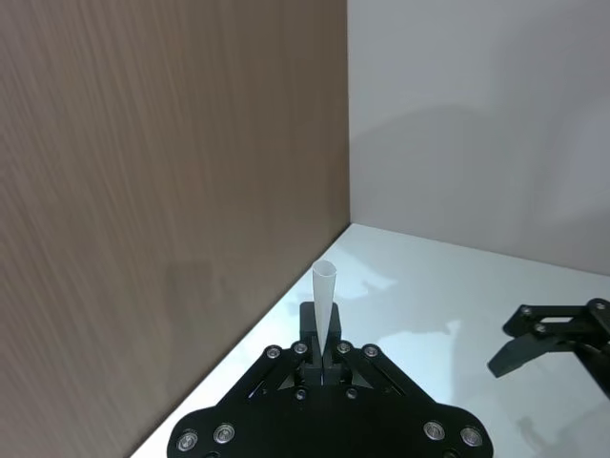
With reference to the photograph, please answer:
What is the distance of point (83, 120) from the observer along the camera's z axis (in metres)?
0.293

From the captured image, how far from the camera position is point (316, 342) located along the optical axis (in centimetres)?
16.0

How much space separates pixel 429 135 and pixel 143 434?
0.612 m

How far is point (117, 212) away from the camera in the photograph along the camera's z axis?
1.114 feet

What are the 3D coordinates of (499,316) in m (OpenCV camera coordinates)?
(0.299, 0.131, 0.569)

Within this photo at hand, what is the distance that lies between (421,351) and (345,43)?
506 mm

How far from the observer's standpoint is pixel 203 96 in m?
0.393

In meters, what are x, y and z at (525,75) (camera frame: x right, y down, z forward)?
(0.319, -0.223, 0.535)

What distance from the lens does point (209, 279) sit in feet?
1.545

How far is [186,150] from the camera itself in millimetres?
390

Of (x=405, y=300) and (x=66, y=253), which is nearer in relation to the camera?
(x=66, y=253)

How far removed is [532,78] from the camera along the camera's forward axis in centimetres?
53.1

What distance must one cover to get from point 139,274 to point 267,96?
0.269 metres

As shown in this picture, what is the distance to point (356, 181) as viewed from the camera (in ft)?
2.517

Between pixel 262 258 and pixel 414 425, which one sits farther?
pixel 262 258

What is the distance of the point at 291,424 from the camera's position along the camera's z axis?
12.1 centimetres

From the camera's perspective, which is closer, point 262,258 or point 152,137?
point 152,137

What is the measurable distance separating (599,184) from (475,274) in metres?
0.230

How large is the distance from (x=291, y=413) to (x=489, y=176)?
0.625 metres

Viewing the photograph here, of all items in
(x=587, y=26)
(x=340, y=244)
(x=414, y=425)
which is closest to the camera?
(x=414, y=425)

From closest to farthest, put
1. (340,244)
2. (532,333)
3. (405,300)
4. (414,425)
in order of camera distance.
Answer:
(414,425), (532,333), (405,300), (340,244)

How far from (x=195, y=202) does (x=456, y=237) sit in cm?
51.5

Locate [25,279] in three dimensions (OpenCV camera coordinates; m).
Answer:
(-0.214, 0.037, 0.285)
